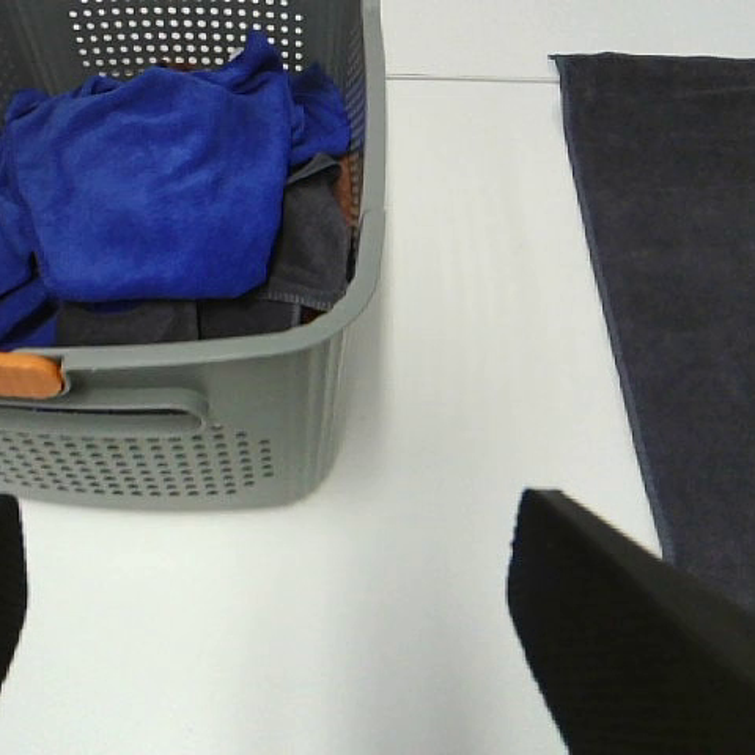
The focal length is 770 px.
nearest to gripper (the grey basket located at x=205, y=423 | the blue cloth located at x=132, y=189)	The grey basket
